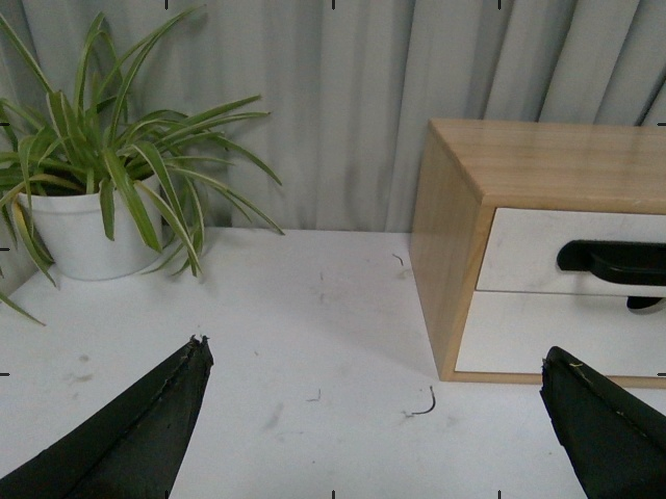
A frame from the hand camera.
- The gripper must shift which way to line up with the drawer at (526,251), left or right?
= right
